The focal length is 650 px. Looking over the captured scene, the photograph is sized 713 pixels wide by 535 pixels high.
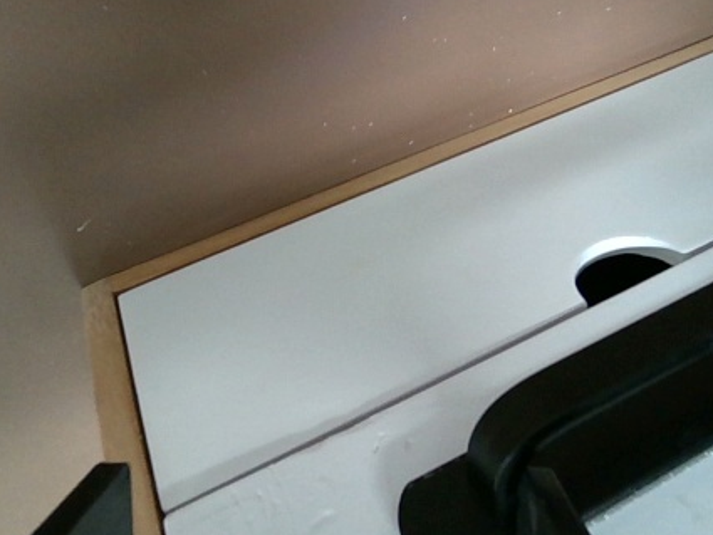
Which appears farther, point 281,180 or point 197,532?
point 281,180

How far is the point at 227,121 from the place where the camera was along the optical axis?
0.24 m

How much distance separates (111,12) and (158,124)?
0.139 feet

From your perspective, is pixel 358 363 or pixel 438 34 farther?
pixel 438 34

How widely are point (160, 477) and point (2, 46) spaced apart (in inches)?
5.52

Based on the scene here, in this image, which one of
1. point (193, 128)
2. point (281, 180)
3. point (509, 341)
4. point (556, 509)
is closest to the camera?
point (556, 509)

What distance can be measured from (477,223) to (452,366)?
0.234ft

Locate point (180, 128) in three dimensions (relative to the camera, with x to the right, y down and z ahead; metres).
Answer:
(-0.065, -0.051, 0.237)

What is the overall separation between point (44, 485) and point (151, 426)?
0.452 feet

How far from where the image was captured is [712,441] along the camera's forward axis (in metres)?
0.18

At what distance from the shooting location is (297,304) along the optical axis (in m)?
0.24

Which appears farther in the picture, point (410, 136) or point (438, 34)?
point (410, 136)

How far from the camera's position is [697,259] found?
0.744ft

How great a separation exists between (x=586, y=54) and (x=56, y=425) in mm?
296

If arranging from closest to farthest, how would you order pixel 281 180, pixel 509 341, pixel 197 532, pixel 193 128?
1. pixel 197 532
2. pixel 509 341
3. pixel 193 128
4. pixel 281 180

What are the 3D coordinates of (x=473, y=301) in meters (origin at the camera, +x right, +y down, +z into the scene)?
(0.042, 0.012, 0.231)

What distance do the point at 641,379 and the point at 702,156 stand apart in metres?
0.15

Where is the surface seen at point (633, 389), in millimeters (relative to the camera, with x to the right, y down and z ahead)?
(68, 30, 159)

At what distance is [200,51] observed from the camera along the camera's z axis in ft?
0.73

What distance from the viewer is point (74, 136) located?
22.3 centimetres

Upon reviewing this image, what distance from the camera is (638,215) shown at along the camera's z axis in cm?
24.8

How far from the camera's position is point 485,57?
275 mm

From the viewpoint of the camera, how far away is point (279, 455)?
0.20 m
